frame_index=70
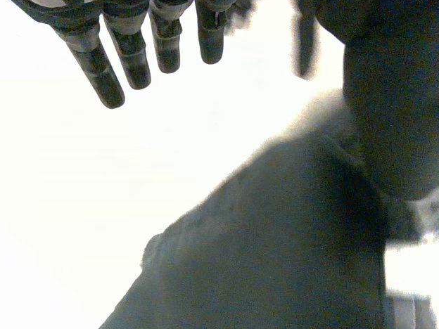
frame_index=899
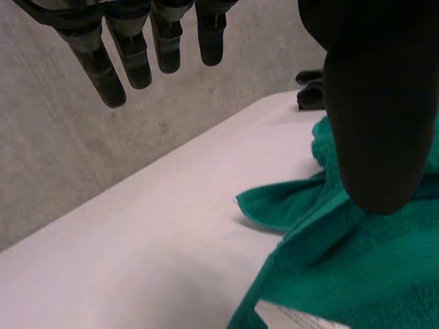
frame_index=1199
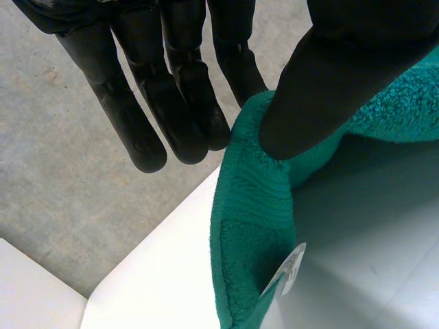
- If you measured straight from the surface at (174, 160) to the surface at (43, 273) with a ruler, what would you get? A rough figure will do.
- Approx. 38 cm
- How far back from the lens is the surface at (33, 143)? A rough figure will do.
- Approx. 58 cm
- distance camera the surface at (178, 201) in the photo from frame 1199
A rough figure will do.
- Approx. 69 cm
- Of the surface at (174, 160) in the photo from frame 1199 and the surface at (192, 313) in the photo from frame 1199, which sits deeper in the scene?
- The surface at (174, 160) in the photo from frame 1199
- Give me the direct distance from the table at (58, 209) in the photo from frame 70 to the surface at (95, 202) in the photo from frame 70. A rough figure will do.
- Approx. 8 cm
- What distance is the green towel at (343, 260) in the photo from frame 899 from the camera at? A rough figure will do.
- Approx. 22 cm
